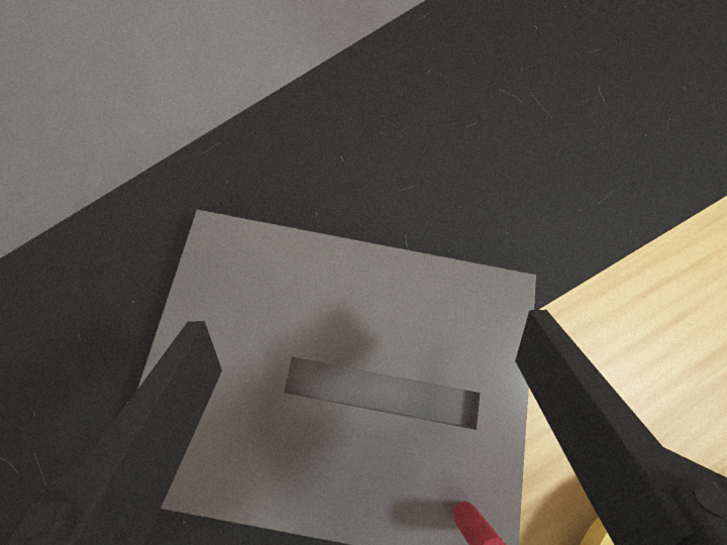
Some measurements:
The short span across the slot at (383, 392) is 0.016 m.
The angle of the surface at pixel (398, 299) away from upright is 90°.
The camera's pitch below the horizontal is 76°.
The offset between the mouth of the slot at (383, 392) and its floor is 0.006 m.
